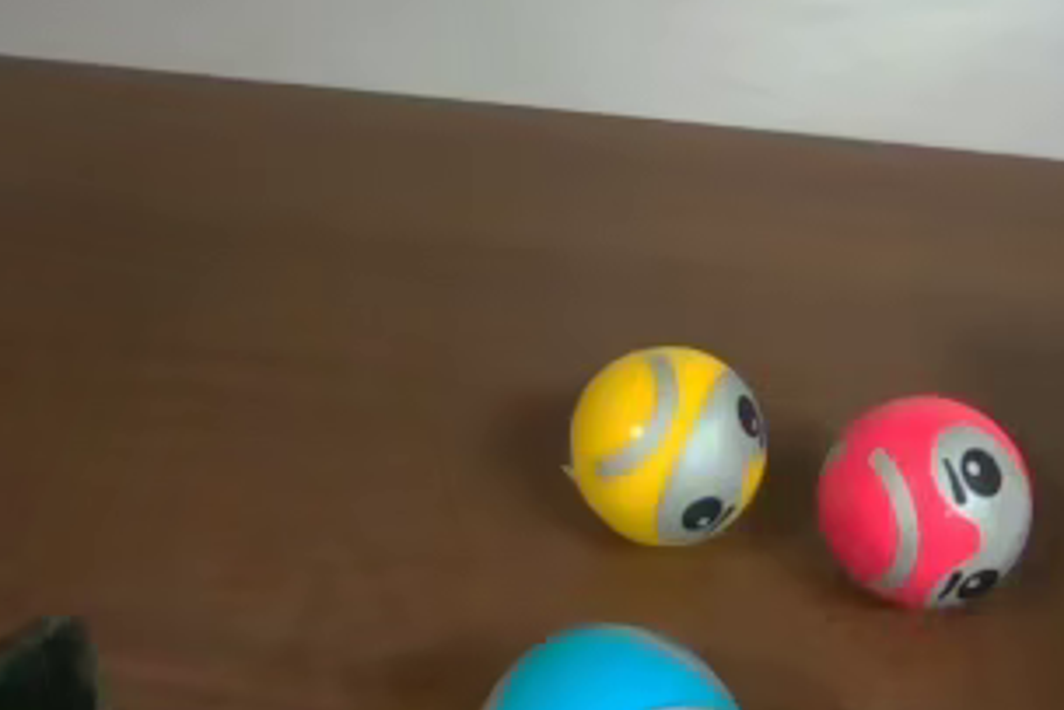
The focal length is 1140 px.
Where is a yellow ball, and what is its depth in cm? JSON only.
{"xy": [670, 424], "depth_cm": 32.1}
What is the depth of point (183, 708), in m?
0.290
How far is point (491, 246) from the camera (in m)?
0.510
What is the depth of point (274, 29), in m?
0.659
